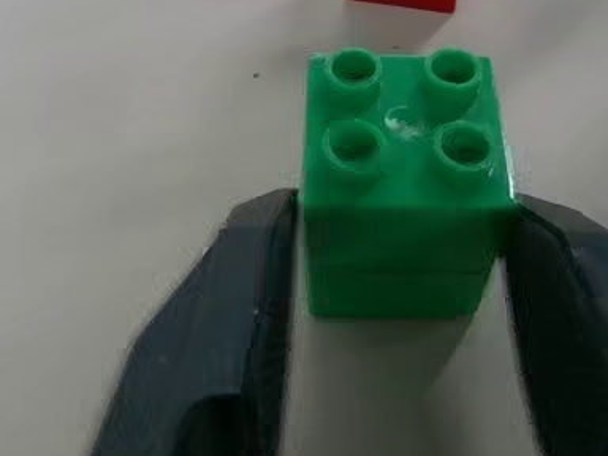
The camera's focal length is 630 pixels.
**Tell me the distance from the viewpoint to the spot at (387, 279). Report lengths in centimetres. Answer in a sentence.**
In this image, the depth of the spot at (387, 279) is roughly 10.9cm.

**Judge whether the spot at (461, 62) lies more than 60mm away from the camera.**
Yes

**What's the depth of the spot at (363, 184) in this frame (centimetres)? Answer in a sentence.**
The spot at (363, 184) has a depth from the camera of 9.0cm.

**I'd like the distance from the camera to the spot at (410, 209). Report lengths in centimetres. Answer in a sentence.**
The camera is separated from the spot at (410, 209) by 9.0cm.

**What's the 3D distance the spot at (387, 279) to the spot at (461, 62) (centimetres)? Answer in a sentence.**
As the crow flies, the spot at (387, 279) to the spot at (461, 62) is 3.9cm.

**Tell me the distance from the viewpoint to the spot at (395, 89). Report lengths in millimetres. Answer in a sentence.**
The spot at (395, 89) is at a depth of 101mm.

